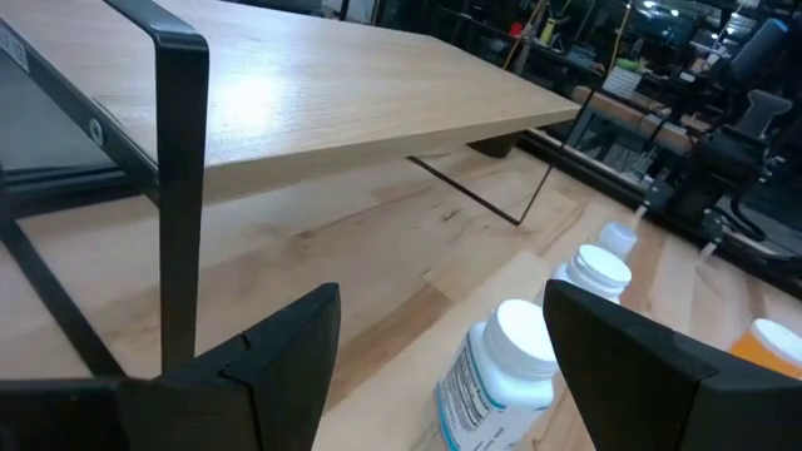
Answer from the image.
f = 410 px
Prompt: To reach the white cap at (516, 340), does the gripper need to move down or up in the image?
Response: down

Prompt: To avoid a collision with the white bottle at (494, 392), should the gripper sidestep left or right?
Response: left

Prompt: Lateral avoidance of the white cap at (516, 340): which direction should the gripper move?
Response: left

